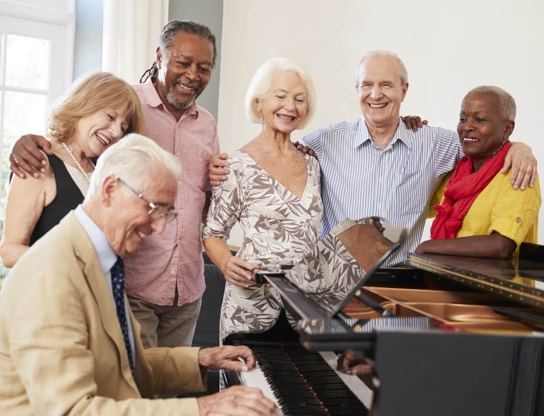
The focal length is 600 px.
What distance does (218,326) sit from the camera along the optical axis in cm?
400

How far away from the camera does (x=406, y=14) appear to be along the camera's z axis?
383cm

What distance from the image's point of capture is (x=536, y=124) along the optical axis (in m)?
3.12

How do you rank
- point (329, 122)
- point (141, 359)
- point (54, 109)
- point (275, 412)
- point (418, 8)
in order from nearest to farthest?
point (275, 412), point (141, 359), point (54, 109), point (418, 8), point (329, 122)

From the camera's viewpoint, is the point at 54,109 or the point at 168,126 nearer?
the point at 54,109

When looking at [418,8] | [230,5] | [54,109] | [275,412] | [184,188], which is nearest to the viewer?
[275,412]

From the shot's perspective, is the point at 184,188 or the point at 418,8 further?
the point at 418,8

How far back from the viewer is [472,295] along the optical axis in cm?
204

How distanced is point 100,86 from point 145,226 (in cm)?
78

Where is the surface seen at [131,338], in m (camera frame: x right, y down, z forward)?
(-0.39, 0.36, 1.67)

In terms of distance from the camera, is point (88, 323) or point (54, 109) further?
point (54, 109)

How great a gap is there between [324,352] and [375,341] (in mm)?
739

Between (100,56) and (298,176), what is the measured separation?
3.09 m

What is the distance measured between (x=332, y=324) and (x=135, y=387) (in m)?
0.55

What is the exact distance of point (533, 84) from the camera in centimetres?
312

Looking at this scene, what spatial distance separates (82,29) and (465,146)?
362 centimetres

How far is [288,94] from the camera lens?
233cm

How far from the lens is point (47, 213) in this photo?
6.62 ft

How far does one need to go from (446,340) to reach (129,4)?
13.5 feet

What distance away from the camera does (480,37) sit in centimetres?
340

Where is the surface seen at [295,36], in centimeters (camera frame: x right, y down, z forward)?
(19, -139, 485)

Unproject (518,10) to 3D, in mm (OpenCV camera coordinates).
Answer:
(1316, -1053, 3197)

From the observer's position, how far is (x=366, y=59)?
2602mm
